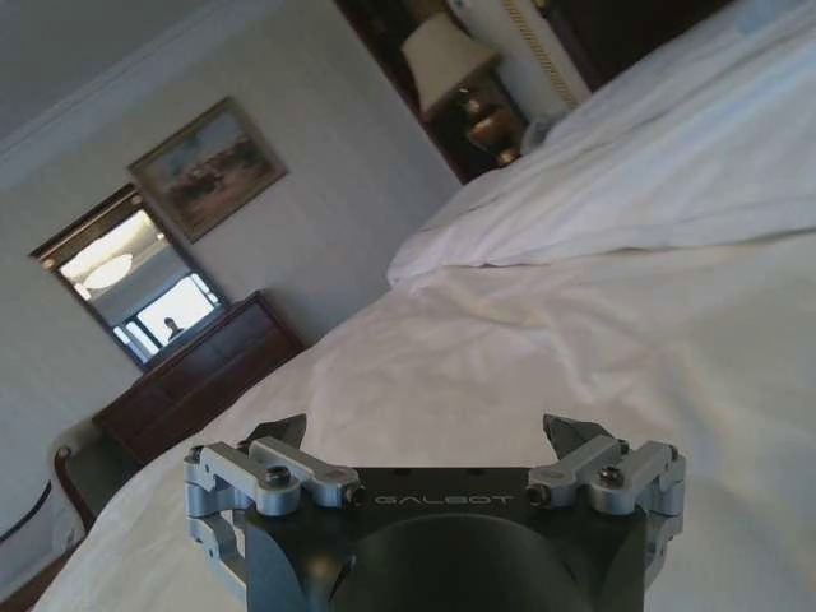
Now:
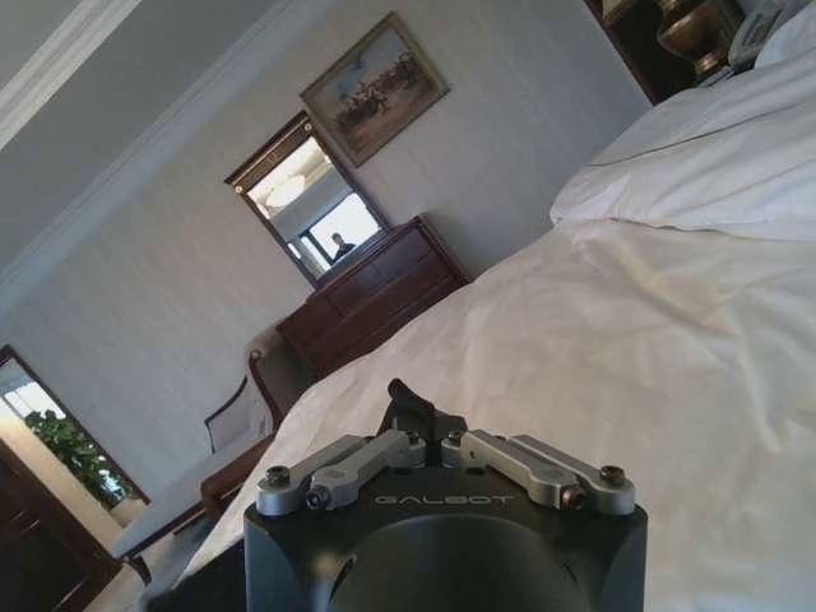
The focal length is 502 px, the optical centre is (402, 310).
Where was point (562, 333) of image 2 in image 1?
[405, 357]
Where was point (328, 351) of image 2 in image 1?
[158, 441]
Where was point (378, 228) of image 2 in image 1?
[215, 307]
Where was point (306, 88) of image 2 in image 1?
[135, 161]
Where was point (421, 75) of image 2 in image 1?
[259, 157]
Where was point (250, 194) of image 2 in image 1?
[64, 270]
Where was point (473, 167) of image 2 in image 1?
[313, 245]
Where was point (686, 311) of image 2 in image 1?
[509, 319]
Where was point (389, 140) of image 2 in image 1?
[227, 217]
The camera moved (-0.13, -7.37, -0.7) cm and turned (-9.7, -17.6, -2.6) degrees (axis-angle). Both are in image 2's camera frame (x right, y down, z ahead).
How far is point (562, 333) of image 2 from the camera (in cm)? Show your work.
Same point in image 1: (405, 357)
Lens distortion: small
Corrected for the turn = (405, 357) rotated by (9.7, 17.6, 2.6) degrees = (564, 275)
Disparity in y = 275 - 333 = -58 px
Pixels from centre = 275 - 310 = -35 px
Depth = (focal length · move down - pixels from centre · move ahead) / disparity = (502 · (-7.37) - (-35) · (-0.7)) / (-58) = (-3699.74 - 24.5) / (-58) = -3724.24 / (-58) = 64.2 cm
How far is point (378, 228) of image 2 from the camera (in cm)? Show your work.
Same point in image 1: (215, 307)
Lens distortion: small
Corrected for the turn = (215, 307) rotated by (9.7, 17.6, 2.6) degrees = (378, 219)
Disparity in y = 219 - 228 = -9 px, too small to triangulate
Depth ≈ 344.1 cm
